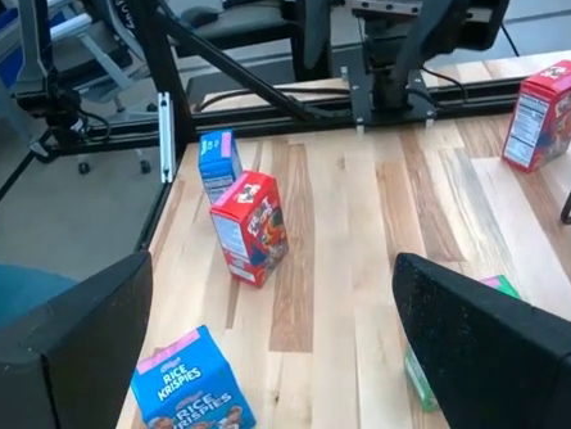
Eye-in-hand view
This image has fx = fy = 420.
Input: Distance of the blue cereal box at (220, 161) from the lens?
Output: 50.9 cm.
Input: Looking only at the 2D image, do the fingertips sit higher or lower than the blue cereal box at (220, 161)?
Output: Lower.
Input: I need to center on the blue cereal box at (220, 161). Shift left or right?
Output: Left.
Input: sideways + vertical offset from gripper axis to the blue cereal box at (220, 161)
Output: 3.3 cm to the left, then 7.7 cm down.
